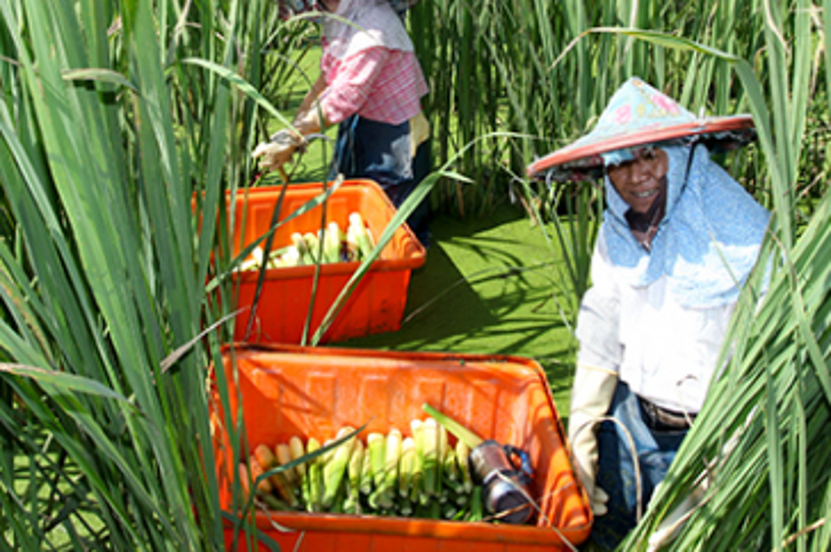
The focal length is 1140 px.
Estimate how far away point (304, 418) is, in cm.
261.2
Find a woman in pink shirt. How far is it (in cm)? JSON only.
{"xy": [359, 69], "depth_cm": 330.8}
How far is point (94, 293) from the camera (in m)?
1.416
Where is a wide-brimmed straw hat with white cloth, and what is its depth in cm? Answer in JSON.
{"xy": [638, 131], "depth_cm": 202.5}
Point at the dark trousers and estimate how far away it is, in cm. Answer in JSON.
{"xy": [628, 464], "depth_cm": 233.9}
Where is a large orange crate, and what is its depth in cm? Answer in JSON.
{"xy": [402, 544], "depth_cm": 204.5}
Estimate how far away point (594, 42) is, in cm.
274.2
